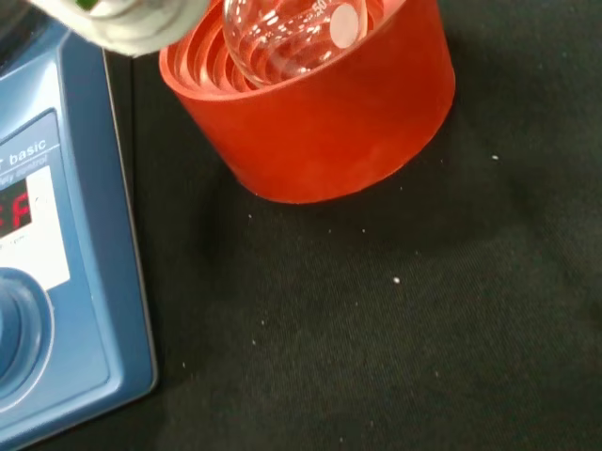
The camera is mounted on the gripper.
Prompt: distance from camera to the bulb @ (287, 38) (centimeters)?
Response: Depth: 18.5 cm.

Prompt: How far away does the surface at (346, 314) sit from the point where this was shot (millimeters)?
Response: I'd estimate 167 mm.

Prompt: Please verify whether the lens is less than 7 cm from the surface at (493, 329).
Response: no

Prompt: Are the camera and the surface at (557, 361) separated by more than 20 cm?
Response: no

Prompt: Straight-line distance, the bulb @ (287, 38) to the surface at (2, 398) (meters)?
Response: Approximately 0.134 m.

